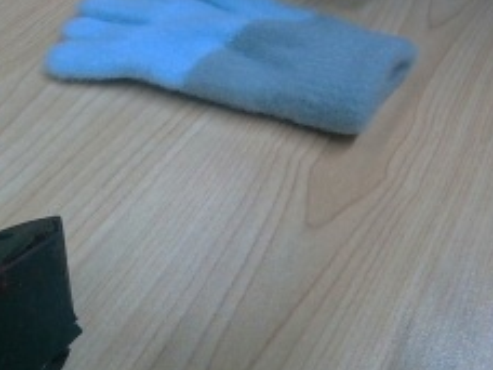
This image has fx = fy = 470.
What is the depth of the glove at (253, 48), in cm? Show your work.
Physical span: about 13.4 cm
Opposite edges: (79, 14), (402, 78)
Span in the image = sqrt((402 - 79)^2 + (78 - 14)^2) = 329 px
Distance from the camera = focal length * physical span / span in the image = 470 * 13.4 / 329 = 19.1 cm
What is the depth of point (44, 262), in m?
0.076
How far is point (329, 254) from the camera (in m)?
0.135
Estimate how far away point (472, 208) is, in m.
0.148
